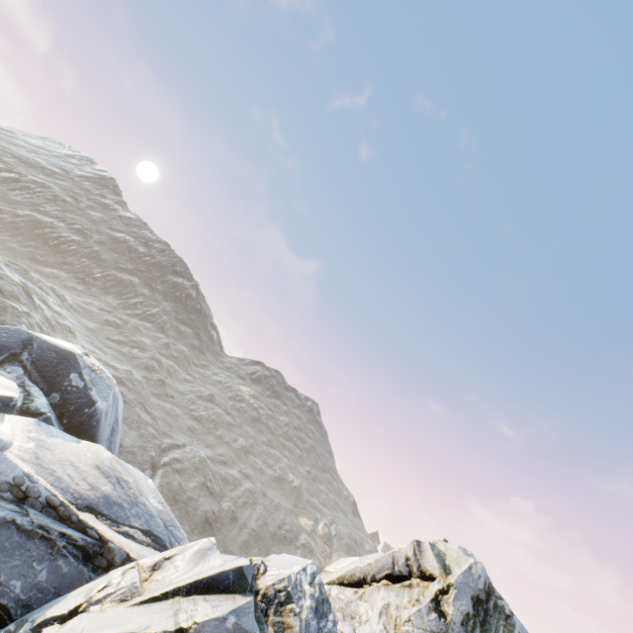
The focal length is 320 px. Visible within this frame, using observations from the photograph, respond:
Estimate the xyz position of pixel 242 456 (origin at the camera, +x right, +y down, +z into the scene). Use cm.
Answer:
(-1254, 2381, 5384)

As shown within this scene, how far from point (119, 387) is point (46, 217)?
55.6 m

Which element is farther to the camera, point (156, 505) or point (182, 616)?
point (156, 505)

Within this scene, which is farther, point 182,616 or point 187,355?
point 187,355

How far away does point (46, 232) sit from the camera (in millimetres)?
65500

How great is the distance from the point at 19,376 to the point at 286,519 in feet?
142

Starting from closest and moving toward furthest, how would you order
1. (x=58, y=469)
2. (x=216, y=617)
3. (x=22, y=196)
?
1. (x=216, y=617)
2. (x=58, y=469)
3. (x=22, y=196)

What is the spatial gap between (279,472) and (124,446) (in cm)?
3837

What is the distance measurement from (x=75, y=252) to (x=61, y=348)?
67.2m

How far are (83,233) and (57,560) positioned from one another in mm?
86352

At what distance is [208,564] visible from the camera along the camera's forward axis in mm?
6855

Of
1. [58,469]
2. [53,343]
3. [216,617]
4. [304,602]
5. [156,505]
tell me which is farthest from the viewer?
[53,343]

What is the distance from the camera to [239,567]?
612 cm

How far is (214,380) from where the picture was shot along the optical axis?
3044 inches

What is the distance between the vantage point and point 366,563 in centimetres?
762

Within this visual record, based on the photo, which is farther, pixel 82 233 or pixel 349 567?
pixel 82 233

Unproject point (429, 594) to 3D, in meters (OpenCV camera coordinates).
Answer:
(2.20, 5.40, 6.14)

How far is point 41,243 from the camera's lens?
63281mm

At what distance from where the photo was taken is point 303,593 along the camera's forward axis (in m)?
6.25

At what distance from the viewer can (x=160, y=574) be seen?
676 cm

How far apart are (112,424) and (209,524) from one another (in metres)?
18.4

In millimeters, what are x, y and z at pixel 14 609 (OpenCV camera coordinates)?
(-5661, 5494, 5930)

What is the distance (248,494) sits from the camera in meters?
42.5
